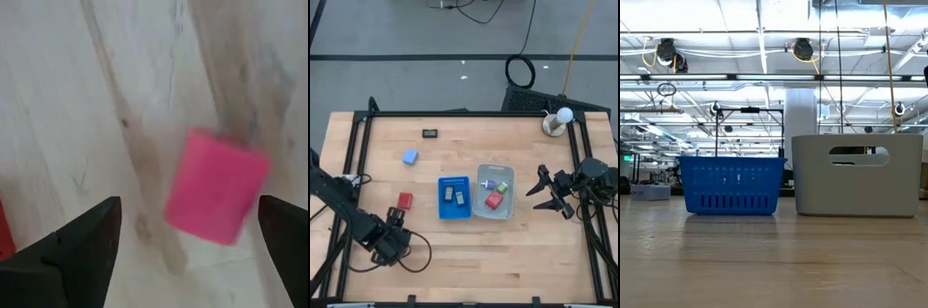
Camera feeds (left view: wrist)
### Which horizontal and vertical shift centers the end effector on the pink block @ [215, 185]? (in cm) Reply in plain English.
Just 1.2 cm to the right and 0.4 cm up.

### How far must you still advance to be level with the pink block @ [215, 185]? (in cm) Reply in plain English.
1.1 cm or so.

